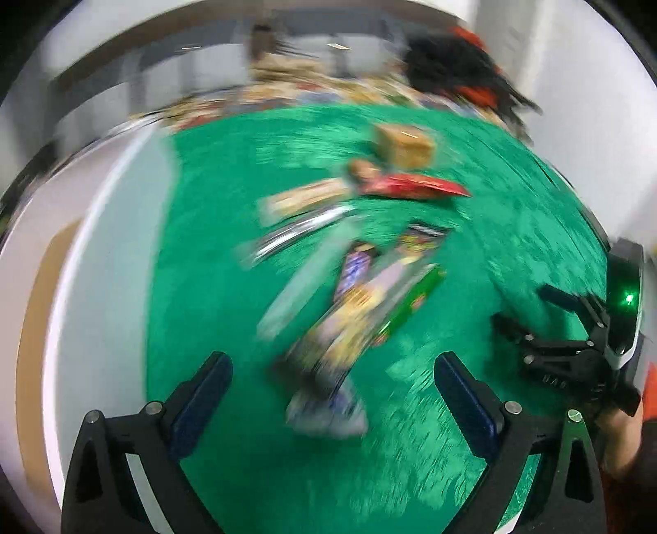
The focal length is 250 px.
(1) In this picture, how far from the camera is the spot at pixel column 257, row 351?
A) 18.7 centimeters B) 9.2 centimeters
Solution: A
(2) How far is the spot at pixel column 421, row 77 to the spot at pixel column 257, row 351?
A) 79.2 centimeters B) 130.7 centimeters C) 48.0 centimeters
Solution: B
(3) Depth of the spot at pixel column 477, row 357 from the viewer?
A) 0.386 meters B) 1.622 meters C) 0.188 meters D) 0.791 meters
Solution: C
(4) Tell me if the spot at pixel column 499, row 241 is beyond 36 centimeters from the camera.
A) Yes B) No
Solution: B
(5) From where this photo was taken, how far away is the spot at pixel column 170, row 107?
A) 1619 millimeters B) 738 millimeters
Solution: B
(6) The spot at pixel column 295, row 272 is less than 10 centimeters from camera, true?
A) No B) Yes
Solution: A
